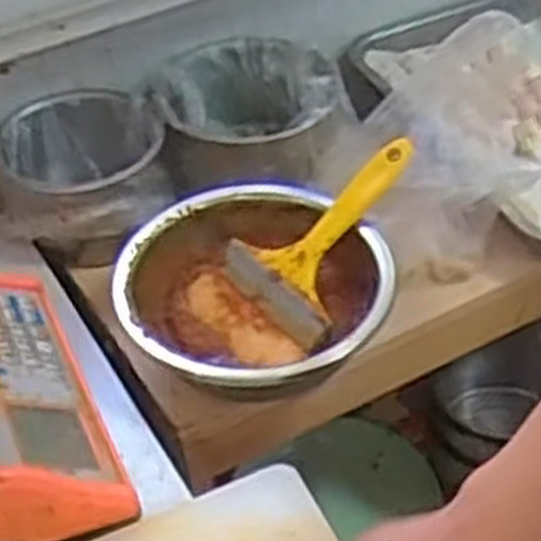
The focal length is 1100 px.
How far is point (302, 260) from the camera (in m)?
0.816
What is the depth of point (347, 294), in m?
0.782
